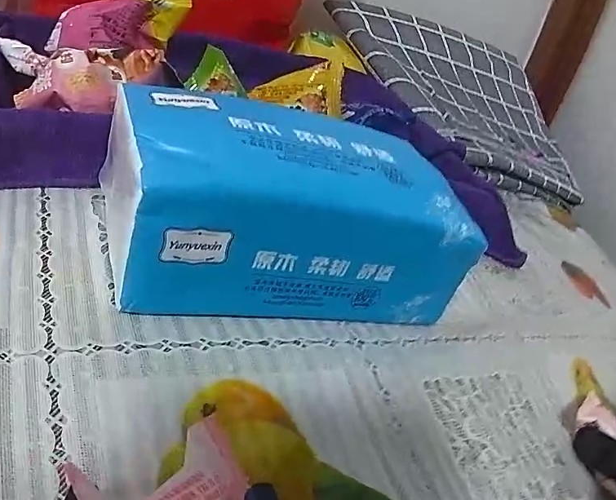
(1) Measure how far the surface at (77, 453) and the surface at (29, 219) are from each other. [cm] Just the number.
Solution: 11.6
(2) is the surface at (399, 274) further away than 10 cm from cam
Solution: yes
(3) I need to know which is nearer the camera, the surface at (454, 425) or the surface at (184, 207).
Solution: surface at (184, 207)
